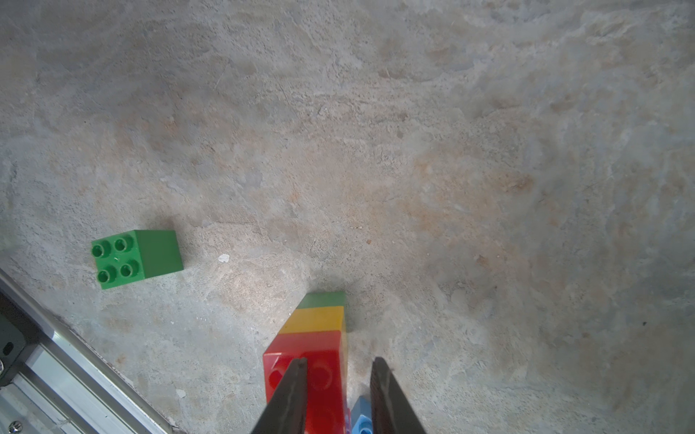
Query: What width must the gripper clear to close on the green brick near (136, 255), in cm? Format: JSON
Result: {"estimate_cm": 3.2}
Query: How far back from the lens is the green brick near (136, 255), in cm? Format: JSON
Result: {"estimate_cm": 16.7}
